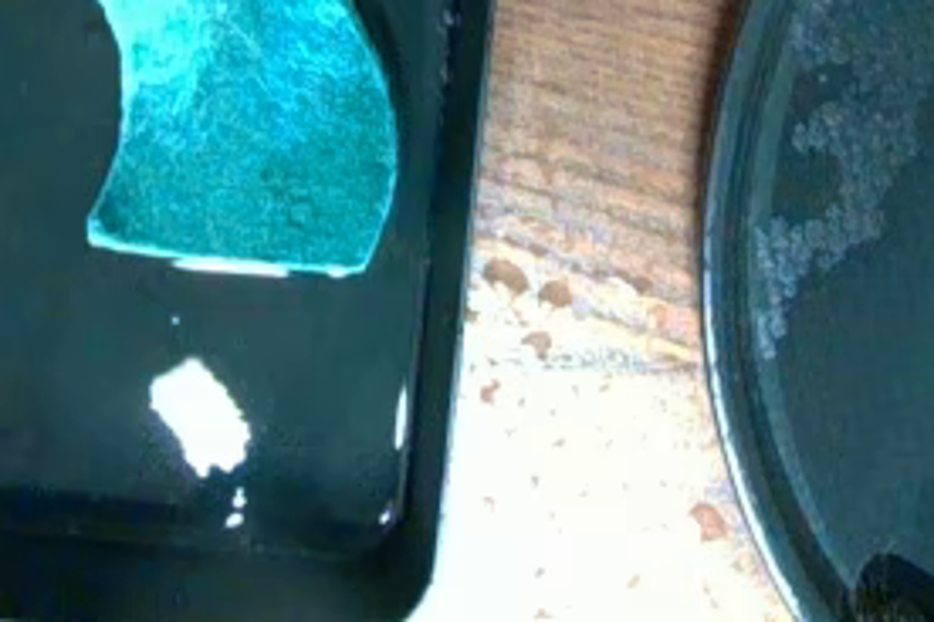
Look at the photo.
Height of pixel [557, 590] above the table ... 0mm
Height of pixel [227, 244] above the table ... 34mm
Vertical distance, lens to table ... 274mm
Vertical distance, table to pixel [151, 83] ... 30mm
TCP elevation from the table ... 186mm
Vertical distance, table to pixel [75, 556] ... 16mm
